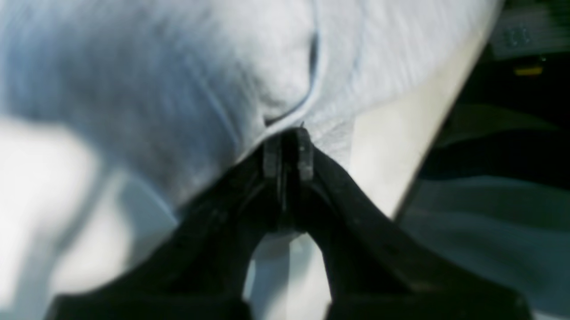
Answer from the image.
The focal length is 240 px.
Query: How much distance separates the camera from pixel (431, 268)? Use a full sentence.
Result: Looking through the camera, pixel (431, 268) is about 0.052 m away.
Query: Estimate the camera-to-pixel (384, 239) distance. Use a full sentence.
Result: Along the camera's viewing axis, pixel (384, 239) is 0.060 m out.
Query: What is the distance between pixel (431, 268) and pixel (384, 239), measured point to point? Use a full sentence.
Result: Measured point to point, pixel (431, 268) and pixel (384, 239) are 0.011 m apart.
